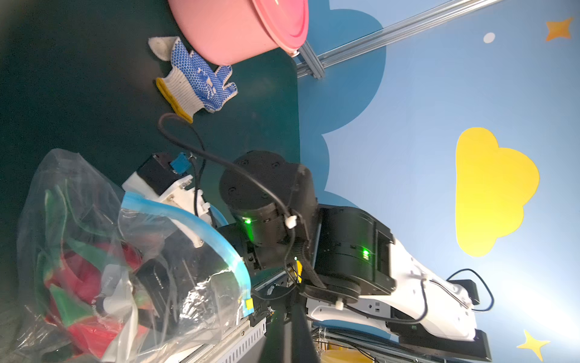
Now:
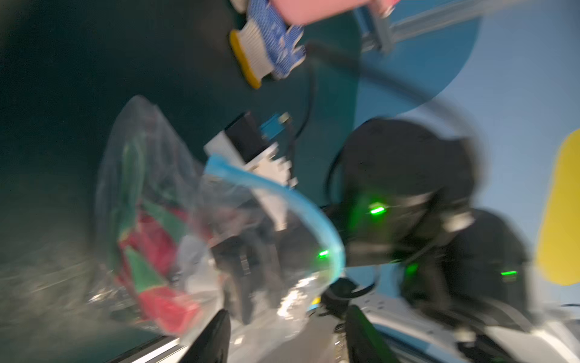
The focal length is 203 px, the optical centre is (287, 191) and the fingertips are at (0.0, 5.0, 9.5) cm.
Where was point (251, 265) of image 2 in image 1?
[162, 281]
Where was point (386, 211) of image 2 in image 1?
[253, 221]
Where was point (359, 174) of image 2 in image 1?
[229, 196]
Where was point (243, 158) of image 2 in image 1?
[156, 192]
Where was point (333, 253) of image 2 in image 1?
[228, 260]
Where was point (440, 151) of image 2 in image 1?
[283, 172]
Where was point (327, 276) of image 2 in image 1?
[228, 279]
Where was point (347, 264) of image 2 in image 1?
[255, 268]
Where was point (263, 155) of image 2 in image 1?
[174, 187]
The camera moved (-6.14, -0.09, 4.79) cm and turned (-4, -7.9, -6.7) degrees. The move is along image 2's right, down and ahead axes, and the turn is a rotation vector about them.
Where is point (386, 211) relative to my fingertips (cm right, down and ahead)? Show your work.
Match in image 1: (253, 221)
Lens distortion: small
Without the rotation = (253, 221) rotated by (4, 7.9, 6.7) degrees = (279, 204)
Disparity in x = 279 - 386 = -107 px
Pixels from centre = 279 - 287 = -8 px
Depth = (focal length * move right - pixels from centre * move ahead) / disparity = (203 * (-6.14) - (-8) * 4.79) / (-107) = (-1246.42 - (-38.32)) / (-107) = -1208.1 / (-107) = 11.3 cm
Right of the camera = (x - centre x) * depth / focal length = (386 - 287) * 11.3 / 203 = 5.5 cm
Down from the camera = (y - centre y) * depth / focal length = (211 - 191) * 11.3 / 203 = 1.1 cm
From the fingertips = (right, down, depth) - fingertips = (5.5, 1.1, 11.3) - (0.0, 5.0, 9.5) = (5.5, -3.9, 1.8) cm
Would closing now pinch that exact spot? no
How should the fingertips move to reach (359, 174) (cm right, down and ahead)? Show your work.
Match in image 1: (229, 196)
Lens distortion: small
Without the rotation = (229, 196) rotated by (4, 7.9, 6.7) degrees = (259, 177)
Disparity in x = 259 - 359 = -100 px
Pixels from centre = 259 - 287 = -28 px
Depth = (focal length * move right - pixels from centre * move ahead) / disparity = (203 * (-6.14) - (-28) * 4.79) / (-100) = (-1246.42 - (-134.12)) / (-100) = -1112.3 / (-100) = 11.1 cm
Right of the camera = (x - centre x) * depth / focal length = (359 - 287) * 11.1 / 203 = 3.9 cm
Down from the camera = (y - centre y) * depth / focal length = (174 - 191) * 11.1 / 203 = -0.9 cm
From the fingertips = (right, down, depth) - fingertips = (3.9, -0.9, 11.1) - (0.0, 5.0, 9.5) = (3.9, -5.9, 1.6) cm
Would closing now pinch that exact spot? no
